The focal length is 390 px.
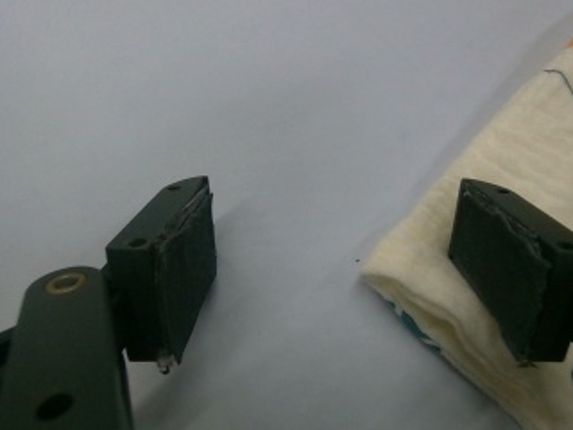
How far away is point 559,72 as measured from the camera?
0.11 meters

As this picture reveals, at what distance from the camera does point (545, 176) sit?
0.09 meters

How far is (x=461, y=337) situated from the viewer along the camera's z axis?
8.3 centimetres

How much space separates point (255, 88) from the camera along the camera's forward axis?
0.440ft

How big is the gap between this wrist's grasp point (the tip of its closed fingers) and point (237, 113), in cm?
5.1

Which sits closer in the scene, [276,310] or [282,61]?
[276,310]

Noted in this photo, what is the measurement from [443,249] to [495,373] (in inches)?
1.12

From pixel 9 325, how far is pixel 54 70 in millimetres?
88

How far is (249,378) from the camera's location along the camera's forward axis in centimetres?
9.2

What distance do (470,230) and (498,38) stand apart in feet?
0.34

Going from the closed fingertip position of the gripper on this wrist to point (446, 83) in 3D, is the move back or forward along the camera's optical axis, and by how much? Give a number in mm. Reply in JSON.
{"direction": "forward", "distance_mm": 24}

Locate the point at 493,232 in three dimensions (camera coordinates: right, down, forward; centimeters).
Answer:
(4.1, 0.3, 7.5)

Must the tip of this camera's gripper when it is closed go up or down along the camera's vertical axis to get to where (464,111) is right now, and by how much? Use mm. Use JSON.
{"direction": "up", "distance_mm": 37}

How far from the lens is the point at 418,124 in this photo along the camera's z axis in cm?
12.6

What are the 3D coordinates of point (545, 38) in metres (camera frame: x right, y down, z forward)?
(0.100, -0.069, 0.144)

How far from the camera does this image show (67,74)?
0.14 m

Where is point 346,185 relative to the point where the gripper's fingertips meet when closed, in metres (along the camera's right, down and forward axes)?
(0.002, -0.011, 0.005)

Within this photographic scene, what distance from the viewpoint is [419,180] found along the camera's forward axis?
0.12m

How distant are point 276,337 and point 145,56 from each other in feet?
0.36

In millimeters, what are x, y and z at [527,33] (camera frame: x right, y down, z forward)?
(94, -71, 146)

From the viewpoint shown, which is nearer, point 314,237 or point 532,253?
point 532,253

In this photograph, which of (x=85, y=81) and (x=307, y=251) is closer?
(x=307, y=251)

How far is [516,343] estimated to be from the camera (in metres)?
0.07

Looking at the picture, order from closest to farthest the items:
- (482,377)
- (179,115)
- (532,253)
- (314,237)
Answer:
(532,253) < (482,377) < (314,237) < (179,115)

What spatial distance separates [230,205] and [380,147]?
1.98 inches

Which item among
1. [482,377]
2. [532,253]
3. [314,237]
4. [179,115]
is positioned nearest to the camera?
[532,253]

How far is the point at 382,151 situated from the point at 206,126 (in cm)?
5.7
